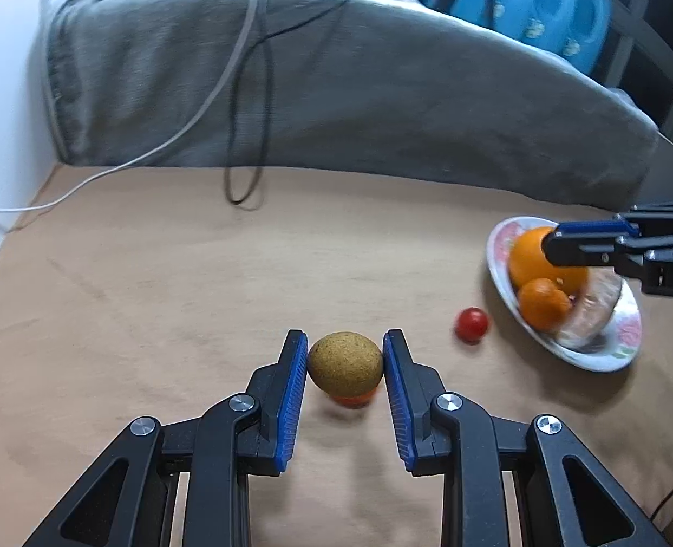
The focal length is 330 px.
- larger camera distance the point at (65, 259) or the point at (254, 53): the point at (254, 53)
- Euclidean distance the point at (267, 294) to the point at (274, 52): 212 millimeters
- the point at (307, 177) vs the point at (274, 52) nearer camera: the point at (274, 52)
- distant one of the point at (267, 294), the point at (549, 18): the point at (549, 18)
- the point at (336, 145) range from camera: 328 millimeters
